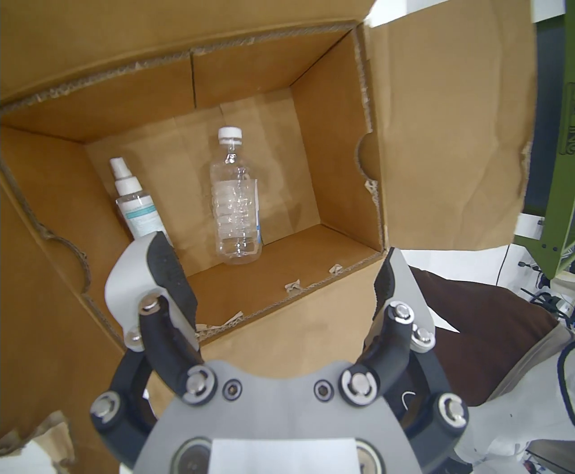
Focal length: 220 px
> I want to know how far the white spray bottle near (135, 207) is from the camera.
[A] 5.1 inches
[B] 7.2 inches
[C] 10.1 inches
C
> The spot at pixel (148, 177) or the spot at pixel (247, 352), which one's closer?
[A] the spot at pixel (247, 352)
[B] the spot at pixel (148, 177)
A
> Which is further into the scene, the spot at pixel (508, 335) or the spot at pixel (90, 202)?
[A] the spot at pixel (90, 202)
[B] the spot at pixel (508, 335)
B
